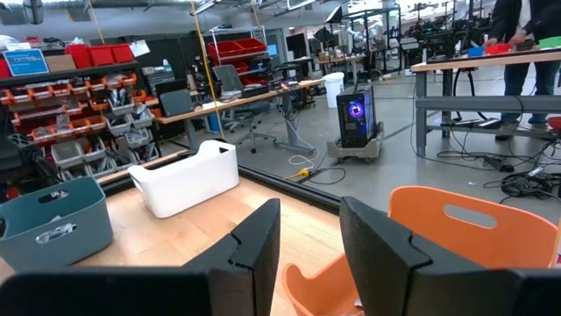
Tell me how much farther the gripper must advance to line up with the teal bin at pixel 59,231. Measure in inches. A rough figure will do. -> 10 inches from the fingertips.
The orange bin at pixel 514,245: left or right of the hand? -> Hmm, right.
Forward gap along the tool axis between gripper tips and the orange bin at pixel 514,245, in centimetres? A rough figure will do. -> 11 centimetres or so.
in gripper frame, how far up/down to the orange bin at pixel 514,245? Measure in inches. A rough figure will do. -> Move 4 inches down.
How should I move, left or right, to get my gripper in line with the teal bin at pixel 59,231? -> I'm going with left.
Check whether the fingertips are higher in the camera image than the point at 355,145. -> No.
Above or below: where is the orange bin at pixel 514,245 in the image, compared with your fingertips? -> In the image, the orange bin at pixel 514,245 is below the fingertips.
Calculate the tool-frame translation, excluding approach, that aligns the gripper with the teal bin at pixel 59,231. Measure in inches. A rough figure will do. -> The gripper should go 13 inches left and 7 inches down.
